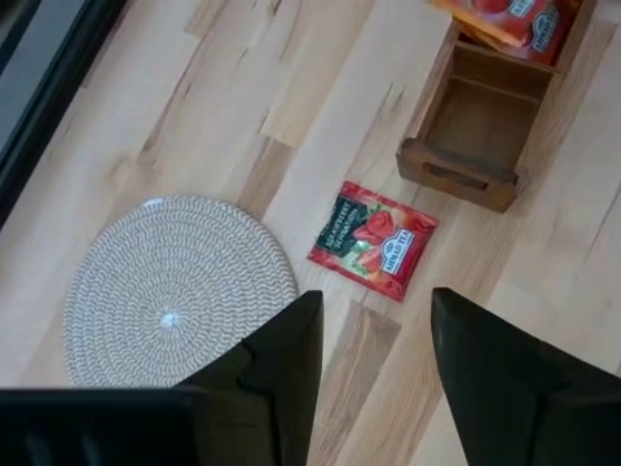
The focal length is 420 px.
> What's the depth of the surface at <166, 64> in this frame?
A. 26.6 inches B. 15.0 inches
B. 15.0 inches
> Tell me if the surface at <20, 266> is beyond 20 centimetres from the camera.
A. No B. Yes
B. Yes
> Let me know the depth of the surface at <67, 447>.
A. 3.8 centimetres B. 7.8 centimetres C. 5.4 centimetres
A. 3.8 centimetres
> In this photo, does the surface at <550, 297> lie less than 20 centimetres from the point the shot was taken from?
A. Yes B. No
B. No
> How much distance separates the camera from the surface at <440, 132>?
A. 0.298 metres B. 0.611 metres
A. 0.298 metres
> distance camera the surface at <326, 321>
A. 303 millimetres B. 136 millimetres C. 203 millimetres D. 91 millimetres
A. 303 millimetres
